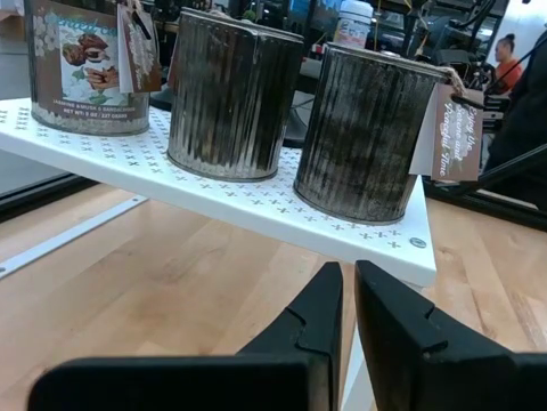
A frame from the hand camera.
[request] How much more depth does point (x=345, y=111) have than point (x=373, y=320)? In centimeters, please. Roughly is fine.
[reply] About 11 centimetres.
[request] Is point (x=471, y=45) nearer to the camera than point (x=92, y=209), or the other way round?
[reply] Point (x=92, y=209).
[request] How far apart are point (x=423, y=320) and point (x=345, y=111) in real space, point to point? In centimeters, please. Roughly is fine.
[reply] About 15 centimetres.
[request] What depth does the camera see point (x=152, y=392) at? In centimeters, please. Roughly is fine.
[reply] About 4 centimetres.
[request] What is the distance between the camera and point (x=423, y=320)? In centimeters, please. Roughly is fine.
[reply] About 7 centimetres.
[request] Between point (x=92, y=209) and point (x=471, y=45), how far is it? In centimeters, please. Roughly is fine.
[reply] About 59 centimetres.
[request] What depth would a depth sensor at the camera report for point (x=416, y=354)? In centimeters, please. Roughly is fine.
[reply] About 6 centimetres.
